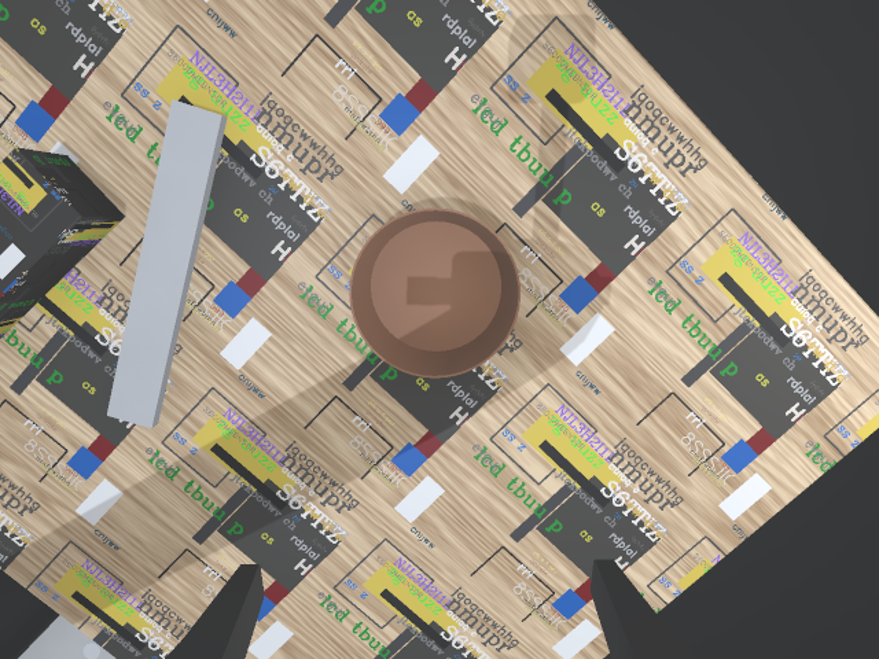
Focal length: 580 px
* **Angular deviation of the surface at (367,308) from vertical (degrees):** 12
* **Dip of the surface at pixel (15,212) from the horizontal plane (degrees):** 0
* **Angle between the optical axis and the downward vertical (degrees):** 11
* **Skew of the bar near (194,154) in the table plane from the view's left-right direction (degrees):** 73
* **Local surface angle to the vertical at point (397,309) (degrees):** 90
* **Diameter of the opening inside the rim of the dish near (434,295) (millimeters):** 106
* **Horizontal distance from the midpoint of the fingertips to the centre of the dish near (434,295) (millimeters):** 42
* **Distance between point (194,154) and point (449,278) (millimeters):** 189
